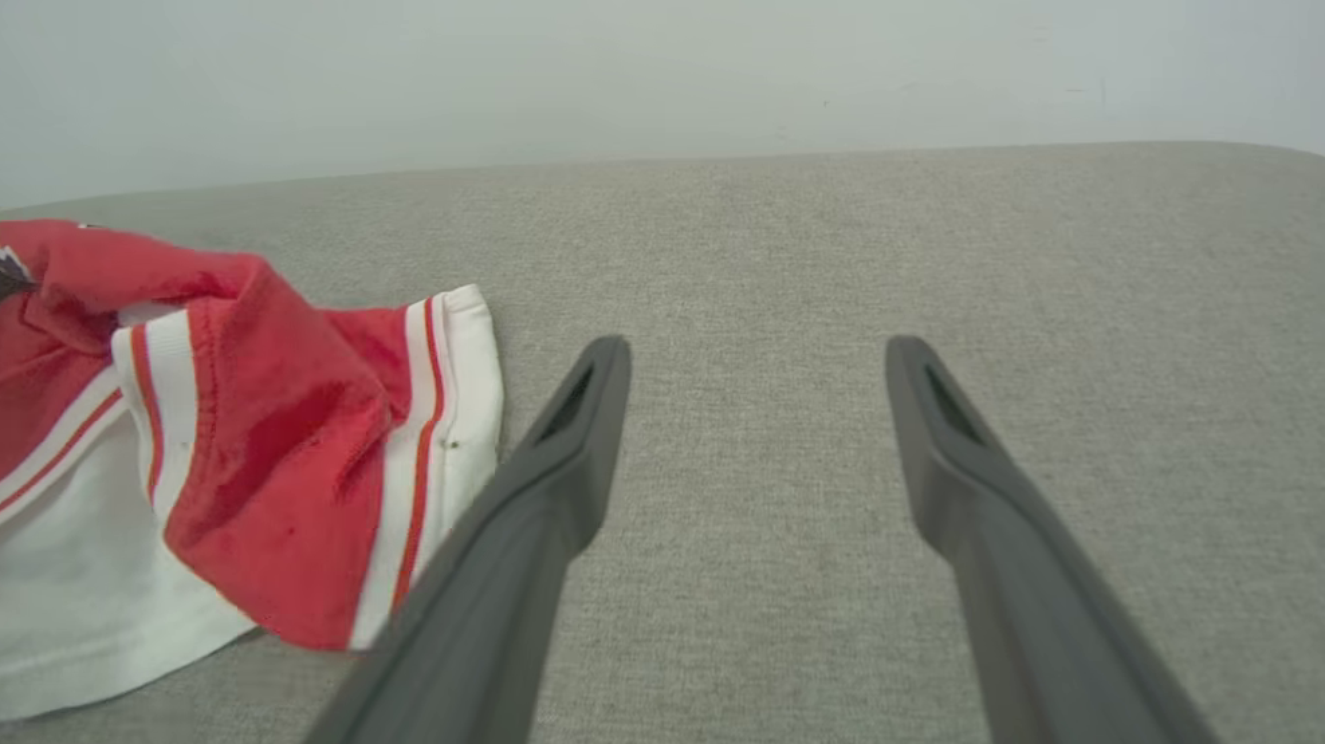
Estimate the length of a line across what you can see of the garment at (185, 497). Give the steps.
Real span ≈ 13.2 cm
Opposite edges: (157, 676), (224, 254)
Span in the image = √((224 - 157)² + (676 - 254)²) = 427 px
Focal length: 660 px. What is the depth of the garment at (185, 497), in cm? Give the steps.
Distance = focal length · real span / span in the image = 660 · 13.2 / 427 = 20.4 cm
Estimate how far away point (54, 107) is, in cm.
61.0
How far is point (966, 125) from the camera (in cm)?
56.6
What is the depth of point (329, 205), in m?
0.411
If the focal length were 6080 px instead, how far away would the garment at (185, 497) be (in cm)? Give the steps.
Distance = focal length · real span / span in the image = 6080 · 13.2 / 427 = 188.0 cm
